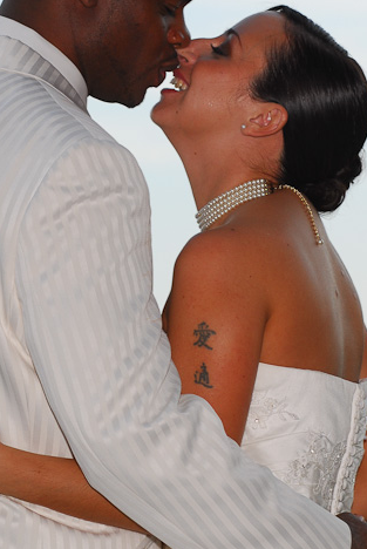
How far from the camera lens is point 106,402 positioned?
2.07 m

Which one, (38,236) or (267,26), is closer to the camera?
(38,236)

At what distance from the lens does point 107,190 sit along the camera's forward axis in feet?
7.05

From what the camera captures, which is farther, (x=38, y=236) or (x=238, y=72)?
(x=238, y=72)

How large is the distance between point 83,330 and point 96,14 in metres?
0.82

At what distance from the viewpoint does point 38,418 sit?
7.28 ft

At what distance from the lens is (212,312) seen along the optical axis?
2.74 meters

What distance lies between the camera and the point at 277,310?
284 centimetres

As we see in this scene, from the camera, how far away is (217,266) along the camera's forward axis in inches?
110

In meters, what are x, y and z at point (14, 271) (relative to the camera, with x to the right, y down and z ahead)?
(-0.31, -0.01, 2.10)

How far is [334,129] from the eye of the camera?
130 inches

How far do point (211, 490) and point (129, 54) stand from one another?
3.38 ft

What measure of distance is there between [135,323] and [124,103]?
0.82 m

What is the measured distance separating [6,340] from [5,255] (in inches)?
6.5

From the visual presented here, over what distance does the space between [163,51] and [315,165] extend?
80 centimetres

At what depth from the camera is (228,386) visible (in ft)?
8.89

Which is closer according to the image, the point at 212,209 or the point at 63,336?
the point at 63,336

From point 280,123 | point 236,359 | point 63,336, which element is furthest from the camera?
point 280,123

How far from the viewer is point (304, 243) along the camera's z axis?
3.04m

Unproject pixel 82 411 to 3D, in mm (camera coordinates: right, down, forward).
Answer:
(-180, 244, 2063)

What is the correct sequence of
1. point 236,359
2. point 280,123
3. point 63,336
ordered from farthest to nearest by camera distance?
point 280,123
point 236,359
point 63,336

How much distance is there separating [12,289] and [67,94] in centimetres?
57

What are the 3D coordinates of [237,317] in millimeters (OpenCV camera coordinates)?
(128, 101, 2749)
